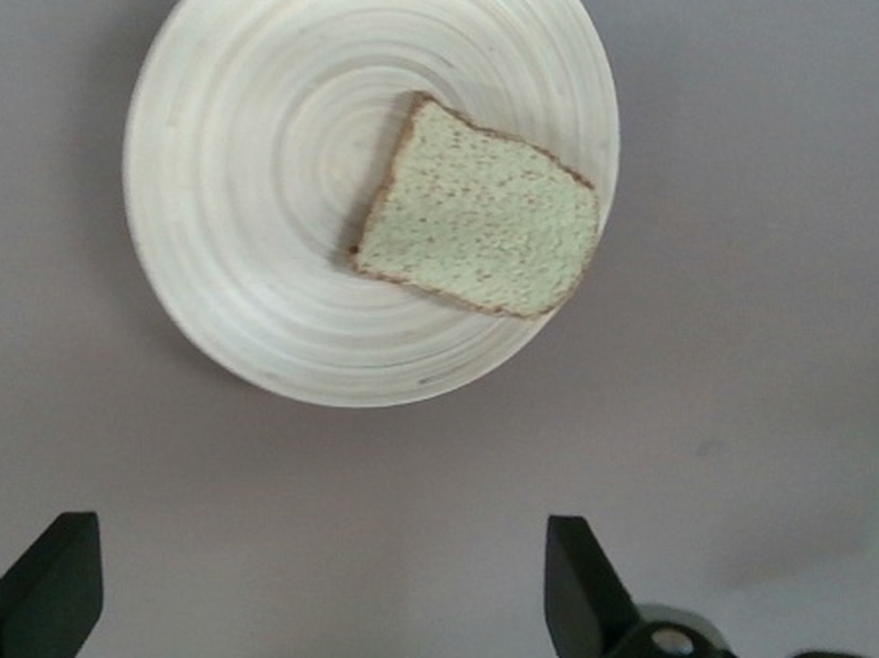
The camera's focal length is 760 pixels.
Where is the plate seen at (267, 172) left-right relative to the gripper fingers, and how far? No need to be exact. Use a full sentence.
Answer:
The lateral move that lines the hand up with the plate is 0.05 m left.
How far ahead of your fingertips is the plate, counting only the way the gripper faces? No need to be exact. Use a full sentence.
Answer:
The fingertips would draw even with the plate after a forward move of 0.29 m.
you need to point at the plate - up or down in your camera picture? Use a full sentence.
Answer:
In this camera frame, the fingers aim at the plate once they move up.
